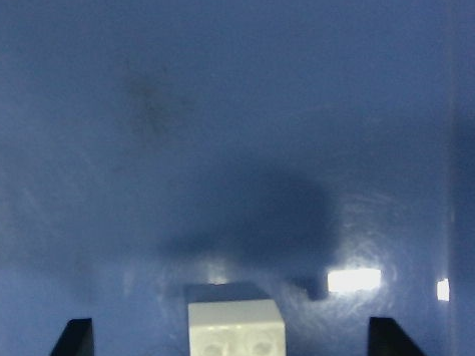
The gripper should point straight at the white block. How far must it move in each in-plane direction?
2 mm right and 4 mm down
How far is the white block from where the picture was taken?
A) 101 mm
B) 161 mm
B
